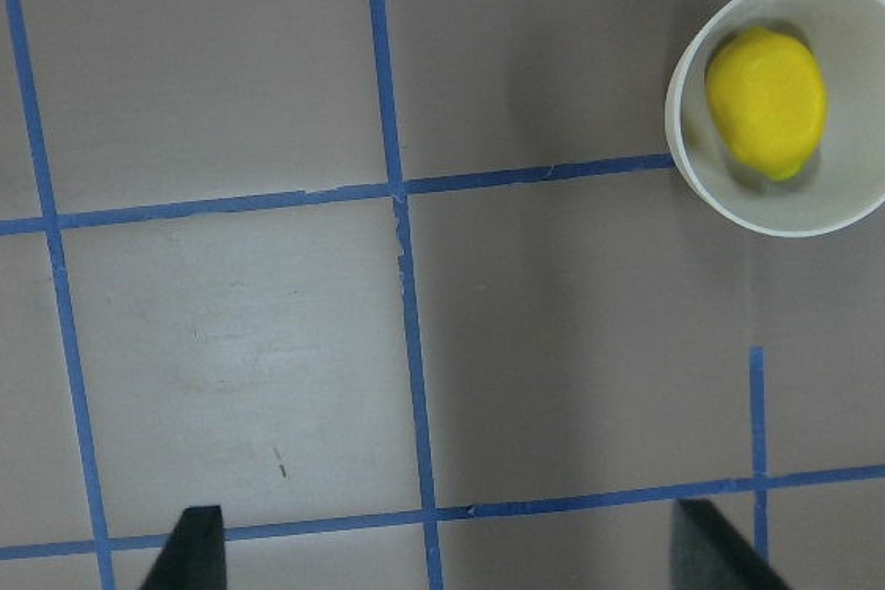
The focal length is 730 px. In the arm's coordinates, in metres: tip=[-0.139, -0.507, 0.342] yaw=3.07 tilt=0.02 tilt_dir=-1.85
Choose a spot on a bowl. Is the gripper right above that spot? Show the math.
Bowl: at (833, 13)
Where the gripper would land: (406, 291)
Offset right in the image: about 0.258 m
Offset up in the image: about 0.172 m
Image right, in the arm's axes = (cos(yaw), sin(yaw)) = (cos(3.07), sin(3.07)) = (-0.997, 0.072)
Image up, in the arm's axes = (-sin(yaw), cos(yaw)) = (-0.072, -0.997)
Move = offset right * image right + offset up * image up = 0.258 * (-0.997, 0.072) + 0.172 * (-0.072, -0.997) = (-0.270, -0.153) m
New position = tip + move = (-0.139, -0.507) + (-0.270, -0.153) = (-0.409, -0.660) m
Length of the move = sqrt((-0.270)^2 + (-0.153)^2) = 0.310 m
Lined up (within 0.02 m)? 0.310 >= 0.02, so no
